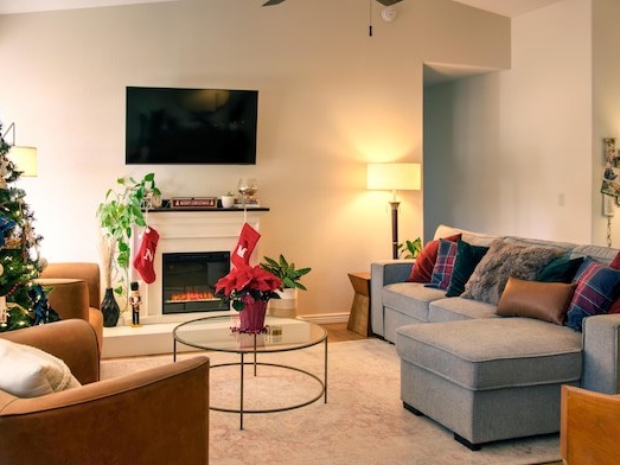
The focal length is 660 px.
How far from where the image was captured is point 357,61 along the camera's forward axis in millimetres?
6071

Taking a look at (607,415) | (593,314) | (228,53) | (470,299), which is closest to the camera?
(607,415)

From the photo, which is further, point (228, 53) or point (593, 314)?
point (228, 53)

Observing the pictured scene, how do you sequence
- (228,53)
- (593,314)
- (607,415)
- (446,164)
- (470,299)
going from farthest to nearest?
(446,164), (228,53), (470,299), (593,314), (607,415)

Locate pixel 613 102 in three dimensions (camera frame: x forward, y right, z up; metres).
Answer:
(5.81, 2.64, 1.13)

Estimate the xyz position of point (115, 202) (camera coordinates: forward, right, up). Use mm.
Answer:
(5156, -1540, 239)

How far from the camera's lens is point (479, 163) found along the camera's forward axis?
22.9ft

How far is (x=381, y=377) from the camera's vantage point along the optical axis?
4200 millimetres

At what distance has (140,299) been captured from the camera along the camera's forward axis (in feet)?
17.0

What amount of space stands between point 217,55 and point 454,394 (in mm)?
3698

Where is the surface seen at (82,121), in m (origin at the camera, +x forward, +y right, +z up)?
(5.27, -1.84, 0.90)

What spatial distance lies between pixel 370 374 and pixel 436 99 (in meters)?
4.29

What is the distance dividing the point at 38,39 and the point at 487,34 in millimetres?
4128

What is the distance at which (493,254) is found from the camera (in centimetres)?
435

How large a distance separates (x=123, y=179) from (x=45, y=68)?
107 centimetres

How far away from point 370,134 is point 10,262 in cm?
405

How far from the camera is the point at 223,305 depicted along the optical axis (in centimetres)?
552

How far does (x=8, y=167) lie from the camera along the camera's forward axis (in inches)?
110

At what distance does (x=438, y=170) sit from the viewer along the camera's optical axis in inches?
299

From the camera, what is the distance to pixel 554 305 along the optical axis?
3565 mm

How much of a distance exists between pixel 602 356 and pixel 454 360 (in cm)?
68

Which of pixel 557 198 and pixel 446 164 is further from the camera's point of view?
pixel 446 164
